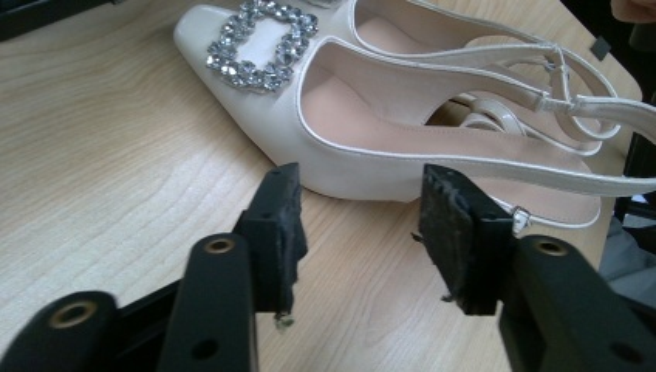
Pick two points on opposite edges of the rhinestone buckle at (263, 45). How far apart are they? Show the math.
Physical size ~ 3.8 cm
Endpoints: (225, 24), (292, 62)
Size in pixels = sqrt((292 - 225)**2 + (62 - 24)**2) = 77 px
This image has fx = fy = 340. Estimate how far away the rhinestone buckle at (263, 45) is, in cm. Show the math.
Depth = focal length * physical size / size in pixels = 340 * 3.8 / 77 = 16.8 cm
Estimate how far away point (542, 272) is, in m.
0.063
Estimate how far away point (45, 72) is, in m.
0.158
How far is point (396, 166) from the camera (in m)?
0.150
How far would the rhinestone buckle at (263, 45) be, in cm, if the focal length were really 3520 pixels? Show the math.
Depth = focal length * physical size / size in pixels = 3520 * 3.8 / 77 = 173.7 cm
